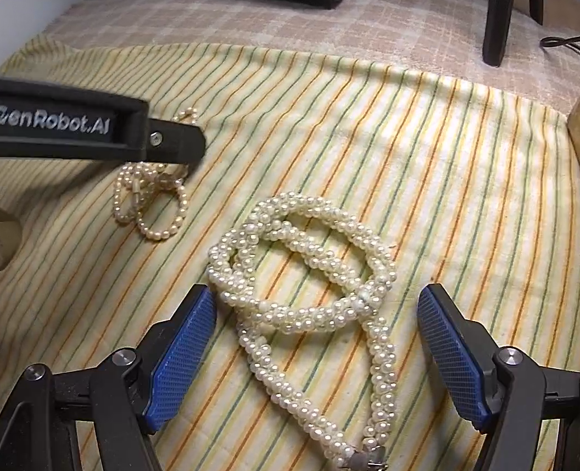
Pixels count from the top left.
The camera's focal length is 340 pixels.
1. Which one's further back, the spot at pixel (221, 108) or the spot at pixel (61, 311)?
the spot at pixel (221, 108)
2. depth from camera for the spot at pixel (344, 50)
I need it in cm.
18.5 cm
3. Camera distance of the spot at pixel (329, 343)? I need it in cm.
11.4 cm
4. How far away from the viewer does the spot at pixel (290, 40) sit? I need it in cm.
19.8 cm
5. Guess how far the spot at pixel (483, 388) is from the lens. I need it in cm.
6.4 cm
